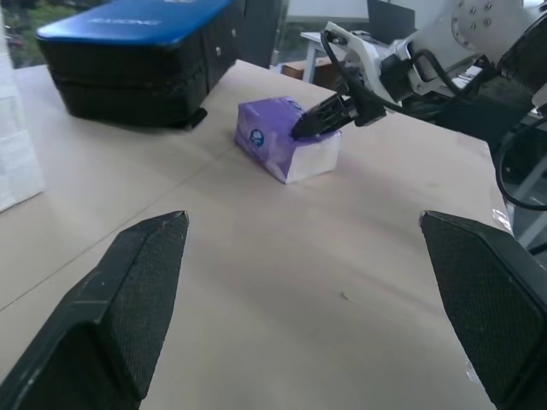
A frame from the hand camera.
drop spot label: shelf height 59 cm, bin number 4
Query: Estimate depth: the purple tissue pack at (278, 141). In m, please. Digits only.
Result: 0.374
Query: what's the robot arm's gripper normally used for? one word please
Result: grasping
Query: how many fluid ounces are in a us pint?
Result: 16 us fluid ounces
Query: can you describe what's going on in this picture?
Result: a robot arm reaches in from the upper right with its gripper at a purple and white pack on a pale tabletop. a black case with a blue top sits at the upper left, and two dark gripper fingers frame the view from below. there's another desk in the background.
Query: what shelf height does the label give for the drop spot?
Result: the label gives a shelf height of 59 cm.
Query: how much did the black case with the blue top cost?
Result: i can't tell the price of the case from a photo.
